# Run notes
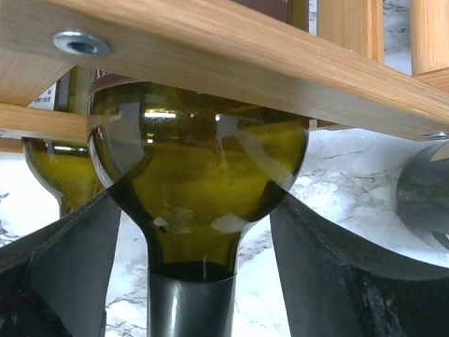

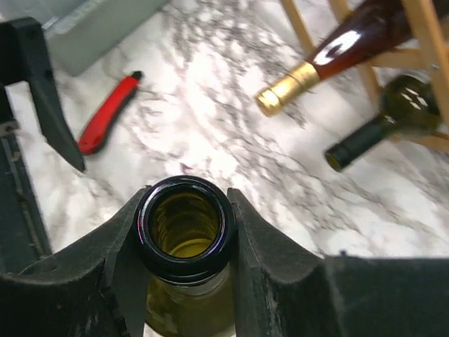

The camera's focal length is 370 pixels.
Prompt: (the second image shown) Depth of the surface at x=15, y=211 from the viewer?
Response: approximately 515 mm

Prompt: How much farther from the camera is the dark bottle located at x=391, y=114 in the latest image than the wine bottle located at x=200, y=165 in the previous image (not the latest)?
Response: 295 mm

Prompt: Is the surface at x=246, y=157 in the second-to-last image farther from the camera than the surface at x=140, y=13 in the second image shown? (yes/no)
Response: no

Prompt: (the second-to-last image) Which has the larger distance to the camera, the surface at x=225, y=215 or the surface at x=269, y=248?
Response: the surface at x=269, y=248

